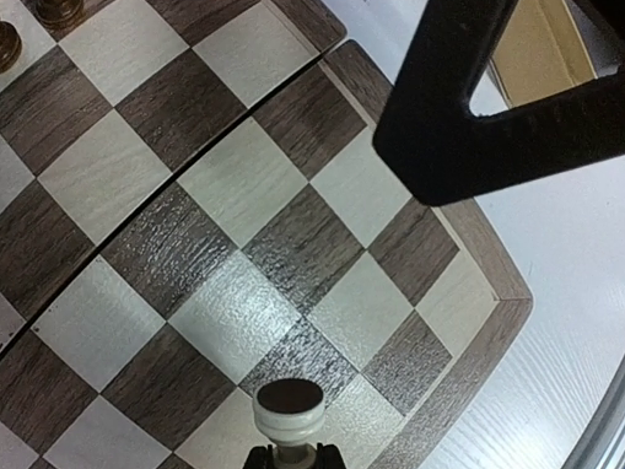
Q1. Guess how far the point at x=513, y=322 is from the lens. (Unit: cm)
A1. 17.0 cm

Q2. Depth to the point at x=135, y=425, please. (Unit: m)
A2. 0.110 m

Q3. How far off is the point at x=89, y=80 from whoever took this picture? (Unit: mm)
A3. 107 mm

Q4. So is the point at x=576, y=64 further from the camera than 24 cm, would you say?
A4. No

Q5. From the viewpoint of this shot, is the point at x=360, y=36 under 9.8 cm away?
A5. No

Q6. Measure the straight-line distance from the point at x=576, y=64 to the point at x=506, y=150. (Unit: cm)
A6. 15.8 cm

